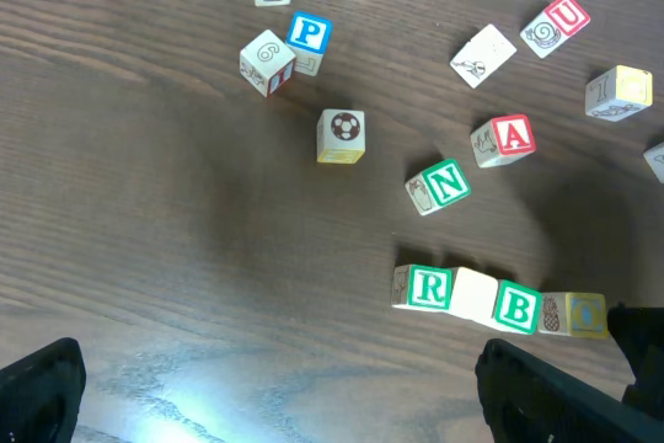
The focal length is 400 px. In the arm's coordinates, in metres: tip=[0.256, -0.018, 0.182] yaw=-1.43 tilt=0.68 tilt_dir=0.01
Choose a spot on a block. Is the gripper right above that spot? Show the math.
Block: at (267, 59)
Where the gripper would land: (246, 327)
Offset right in the image ≈ 0.010 m
Offset up in the image ≈ 0.189 m
Image right, in the arm's axes = (cos(yaw), sin(yaw)) = (cos(-1.43), sin(-1.43)) = (0.140, -0.990)
Image up, in the arm's axes = (-sin(yaw), cos(yaw)) = (0.990, 0.140)
Move = offset right × image right + offset up × image up = 0.010 × (0.140, -0.990) + 0.189 × (0.990, 0.140) = (0.189, 0.017) m
Goal = tip + move = (0.256, -0.018) + (0.189, 0.017) = (0.445, -0.001) m
Length of the move = √(0.189² + 0.017²) = 0.190 m
Lined up (within 0.02 m)? 0.190 ≥ 0.02, so no
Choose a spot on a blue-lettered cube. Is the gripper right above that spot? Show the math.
Blue-lettered cube: at (311, 28)
Where the gripper would land: (246, 327)
Offset right in the image ≈ 0.043 m
Offset up in the image ≈ 0.216 m
Image right, in the arm's axes = (cos(yaw), sin(yaw)) = (cos(-1.43), sin(-1.43)) = (0.140, -0.990)
Image up, in the arm's axes = (-sin(yaw), cos(yaw)) = (0.990, 0.140)
Move = offset right × image right + offset up × image up = 0.043 × (0.140, -0.990) + 0.216 × (0.990, 0.140) = (0.220, -0.012) m
Goal = tip + move = (0.256, -0.018) + (0.220, -0.012) = (0.476, -0.030) m
Length of the move = √(0.220² + (-0.012)²) = 0.220 m
Lined up (within 0.02 m)? 0.220 ≥ 0.02, so no
